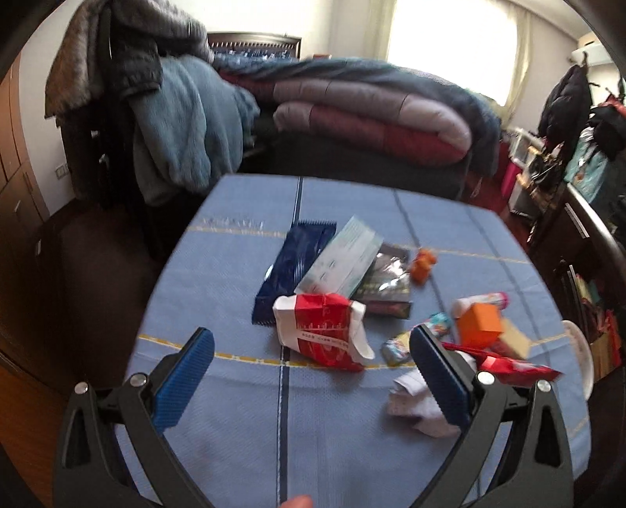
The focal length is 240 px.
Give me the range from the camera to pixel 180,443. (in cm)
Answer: 11.9 cm
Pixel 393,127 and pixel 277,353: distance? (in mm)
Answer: 542 mm
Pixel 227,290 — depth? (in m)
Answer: 0.225 m
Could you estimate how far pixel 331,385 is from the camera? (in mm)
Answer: 171 mm
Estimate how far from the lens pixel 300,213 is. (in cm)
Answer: 32.5 cm
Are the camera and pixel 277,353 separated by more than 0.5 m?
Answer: no
